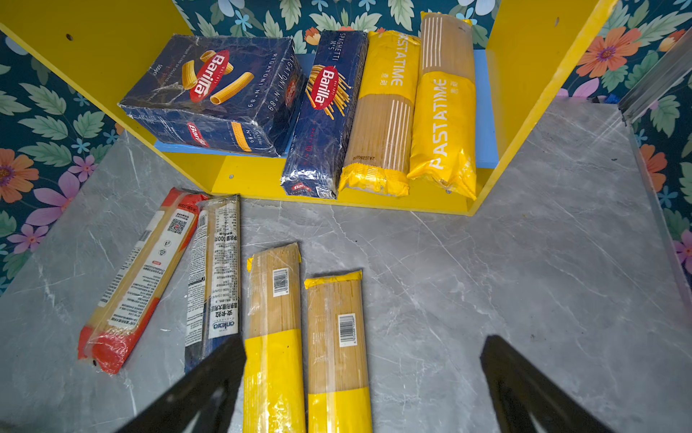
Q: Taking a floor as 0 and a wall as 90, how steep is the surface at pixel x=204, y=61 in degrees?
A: ~5 deg.
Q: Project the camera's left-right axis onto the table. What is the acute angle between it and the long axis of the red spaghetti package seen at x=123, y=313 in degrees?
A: ~75 deg.
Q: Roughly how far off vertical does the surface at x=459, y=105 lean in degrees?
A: ~67 deg.
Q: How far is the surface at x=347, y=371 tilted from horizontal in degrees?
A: ~4 deg.
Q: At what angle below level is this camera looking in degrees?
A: ~63 deg.
